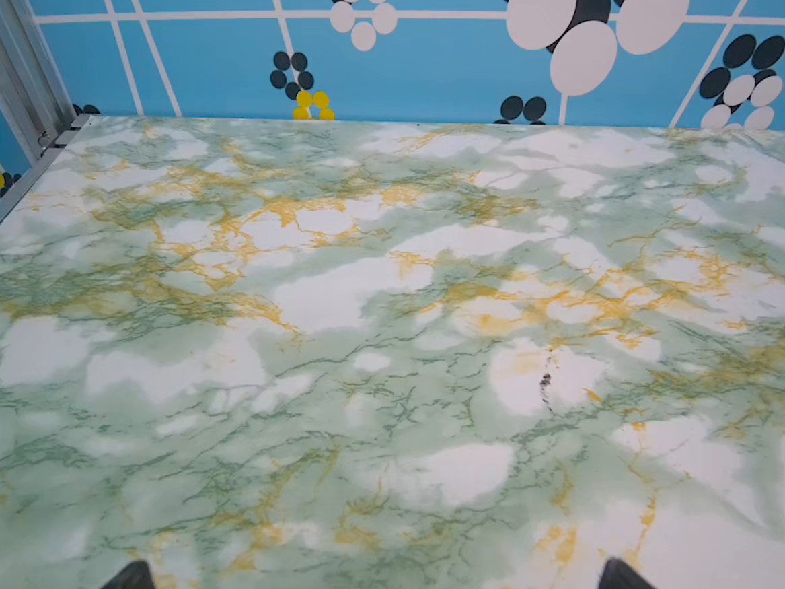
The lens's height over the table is 18.0 centimeters.
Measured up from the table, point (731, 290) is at 0.0 centimeters.
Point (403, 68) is 2.6 centimeters above the table.
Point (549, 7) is 7.0 centimeters above the table.
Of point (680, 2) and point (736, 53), point (736, 53) is lower.
